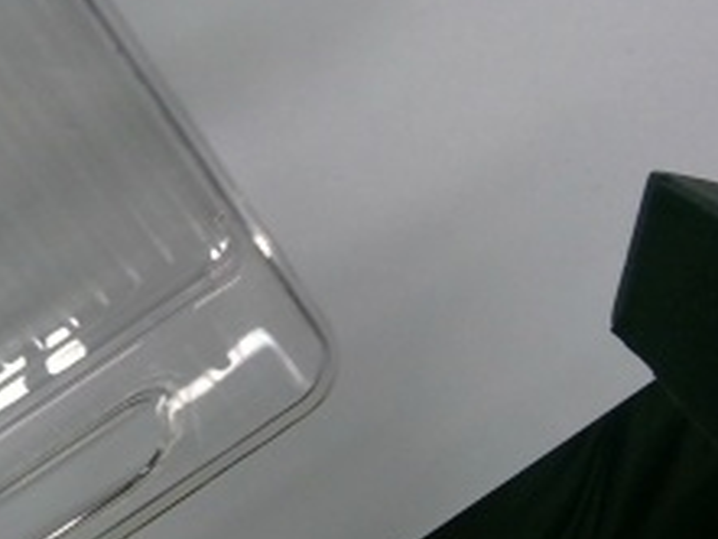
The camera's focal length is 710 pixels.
Which is closer to the camera if you compare the point at (326, 60) and the point at (333, 462)?
the point at (326, 60)
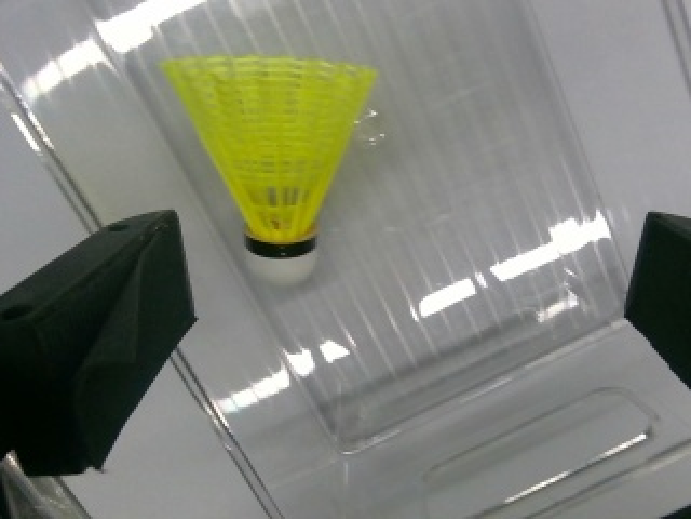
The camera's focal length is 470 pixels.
Which is closer to the camera if you compare the binned shuttlecock at (279, 156) and the point at (22, 22)?
the binned shuttlecock at (279, 156)
